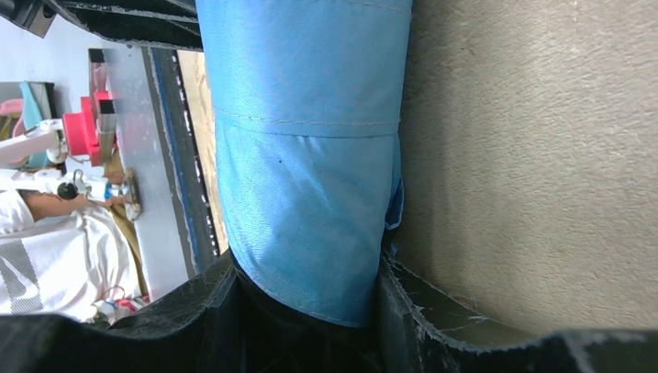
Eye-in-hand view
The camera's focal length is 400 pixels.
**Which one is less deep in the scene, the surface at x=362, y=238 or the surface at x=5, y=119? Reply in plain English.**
The nearer one is the surface at x=362, y=238.

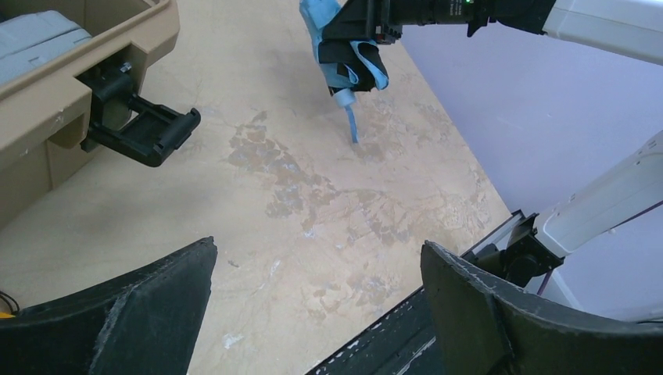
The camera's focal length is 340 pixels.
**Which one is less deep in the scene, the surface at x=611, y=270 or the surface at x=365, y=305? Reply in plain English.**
The nearer one is the surface at x=365, y=305.

